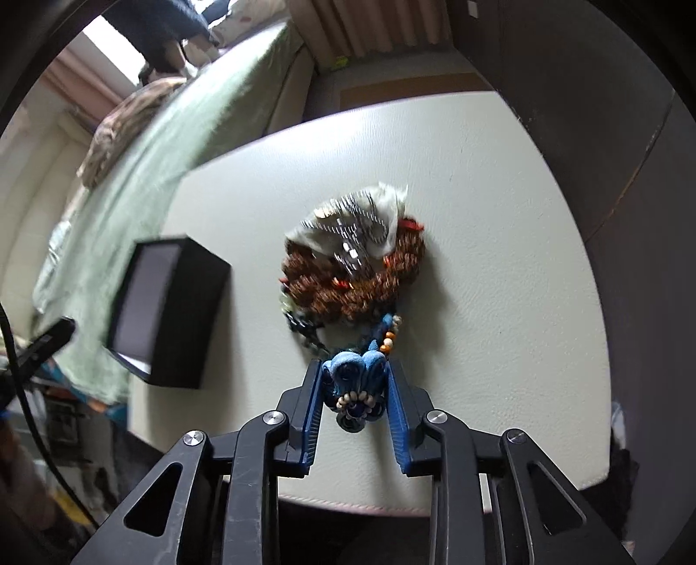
Given point (356, 84) and the white table at (500, 260), return the one farther from the camera.
a. point (356, 84) b. the white table at (500, 260)
a. point (356, 84)
Work out how far the white table at (500, 260) is from point (380, 241).
a. 3.2 centimetres b. 8.0 centimetres c. 5.0 centimetres
b. 8.0 centimetres
what is distance of point (380, 241) to the camera
a. 148.0 centimetres b. 71.4 centimetres c. 16.6 centimetres d. 34.4 centimetres
c. 16.6 centimetres
Point (450, 118): less than 30 centimetres from camera?
a. No b. Yes
b. Yes
